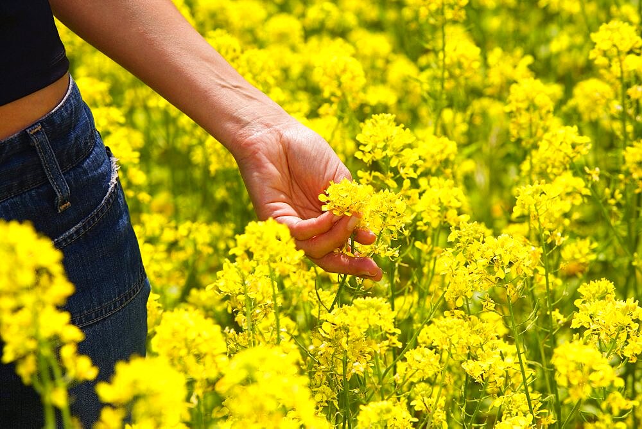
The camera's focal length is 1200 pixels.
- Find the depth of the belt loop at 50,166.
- 89.9 centimetres
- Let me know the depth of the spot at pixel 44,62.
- 90.6 centimetres
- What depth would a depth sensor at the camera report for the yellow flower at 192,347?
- 75.5 centimetres
